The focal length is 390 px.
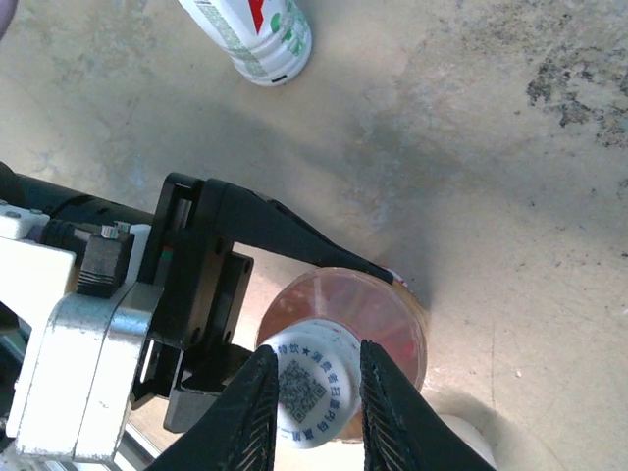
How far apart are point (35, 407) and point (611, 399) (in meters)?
0.29

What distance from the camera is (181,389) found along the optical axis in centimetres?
15.5

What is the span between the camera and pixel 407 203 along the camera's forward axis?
28.0cm

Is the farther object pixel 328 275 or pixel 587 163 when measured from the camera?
pixel 587 163

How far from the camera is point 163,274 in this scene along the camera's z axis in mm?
155

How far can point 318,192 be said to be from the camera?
0.985 feet

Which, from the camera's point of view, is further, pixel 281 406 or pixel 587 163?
pixel 587 163

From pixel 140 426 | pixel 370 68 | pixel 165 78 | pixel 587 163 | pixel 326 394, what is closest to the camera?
pixel 326 394

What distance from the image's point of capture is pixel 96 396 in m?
0.09

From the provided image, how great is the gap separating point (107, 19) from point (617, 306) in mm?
499

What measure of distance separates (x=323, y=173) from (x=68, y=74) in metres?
0.30

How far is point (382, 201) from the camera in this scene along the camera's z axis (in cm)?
28.5

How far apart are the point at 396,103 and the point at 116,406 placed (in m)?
0.27

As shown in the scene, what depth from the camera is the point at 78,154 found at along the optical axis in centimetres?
37.6

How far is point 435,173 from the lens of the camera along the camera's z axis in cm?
27.7

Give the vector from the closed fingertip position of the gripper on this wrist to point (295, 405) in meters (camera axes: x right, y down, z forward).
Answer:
(-0.006, 0.012, 0.003)

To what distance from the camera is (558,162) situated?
10.03 inches

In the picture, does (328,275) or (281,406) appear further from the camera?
(328,275)

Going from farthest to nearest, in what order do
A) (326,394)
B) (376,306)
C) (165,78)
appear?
(165,78), (376,306), (326,394)

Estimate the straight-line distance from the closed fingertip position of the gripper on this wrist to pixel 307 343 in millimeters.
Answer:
7

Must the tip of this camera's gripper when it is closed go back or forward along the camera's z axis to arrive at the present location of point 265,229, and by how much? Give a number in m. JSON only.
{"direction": "forward", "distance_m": 0.061}

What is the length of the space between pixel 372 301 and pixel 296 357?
0.171 ft

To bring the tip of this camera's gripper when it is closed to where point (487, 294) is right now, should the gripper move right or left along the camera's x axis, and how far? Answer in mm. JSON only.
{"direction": "right", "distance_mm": 115}

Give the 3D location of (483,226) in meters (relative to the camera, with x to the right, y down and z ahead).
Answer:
(0.116, -0.005, 0.263)

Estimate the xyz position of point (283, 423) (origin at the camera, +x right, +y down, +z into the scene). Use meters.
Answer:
(-0.008, 0.049, 0.099)

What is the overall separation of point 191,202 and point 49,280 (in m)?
0.07

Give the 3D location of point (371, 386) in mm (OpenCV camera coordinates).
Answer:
(12, 32, 80)
